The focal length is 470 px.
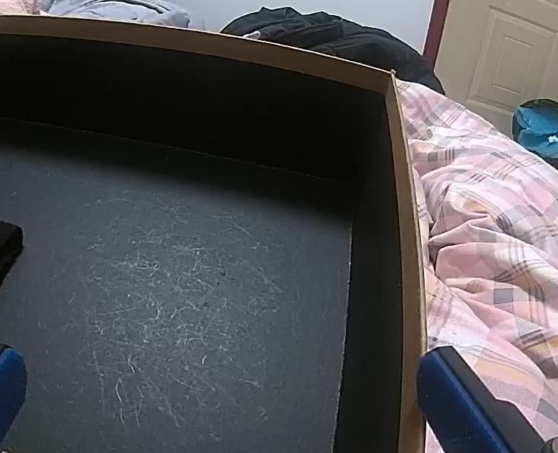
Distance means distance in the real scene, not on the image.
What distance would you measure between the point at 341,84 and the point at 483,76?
215.0cm

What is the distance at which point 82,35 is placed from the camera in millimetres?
243

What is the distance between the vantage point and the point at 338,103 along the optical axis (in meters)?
0.254

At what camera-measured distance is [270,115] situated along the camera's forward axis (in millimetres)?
266

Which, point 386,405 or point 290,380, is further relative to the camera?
point 290,380

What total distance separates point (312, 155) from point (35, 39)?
0.189 metres

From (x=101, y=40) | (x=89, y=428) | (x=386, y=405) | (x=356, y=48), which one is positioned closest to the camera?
(x=386, y=405)

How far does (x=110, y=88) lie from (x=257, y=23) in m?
0.816

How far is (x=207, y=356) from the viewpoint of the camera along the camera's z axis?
0.195 meters

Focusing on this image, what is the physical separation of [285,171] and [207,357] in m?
0.138

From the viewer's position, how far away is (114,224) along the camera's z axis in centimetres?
23.9

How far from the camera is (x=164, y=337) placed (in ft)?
0.650

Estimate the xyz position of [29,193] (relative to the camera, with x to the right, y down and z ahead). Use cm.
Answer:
(-14.5, -1.9, 24.4)

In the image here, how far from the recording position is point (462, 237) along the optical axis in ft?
1.177

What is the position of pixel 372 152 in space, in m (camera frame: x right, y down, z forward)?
(0.053, -0.041, 0.256)

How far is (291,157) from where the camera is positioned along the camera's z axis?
11.23 inches

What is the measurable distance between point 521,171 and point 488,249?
0.602 feet

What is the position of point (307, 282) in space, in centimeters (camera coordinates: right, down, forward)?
(1.5, 2.8, 23.6)

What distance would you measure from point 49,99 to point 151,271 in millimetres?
150

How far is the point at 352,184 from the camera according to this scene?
290 mm

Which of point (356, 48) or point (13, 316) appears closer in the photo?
point (13, 316)

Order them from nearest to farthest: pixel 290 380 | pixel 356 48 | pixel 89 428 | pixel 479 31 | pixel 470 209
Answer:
pixel 89 428, pixel 290 380, pixel 470 209, pixel 356 48, pixel 479 31

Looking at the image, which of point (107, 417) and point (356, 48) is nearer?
point (107, 417)
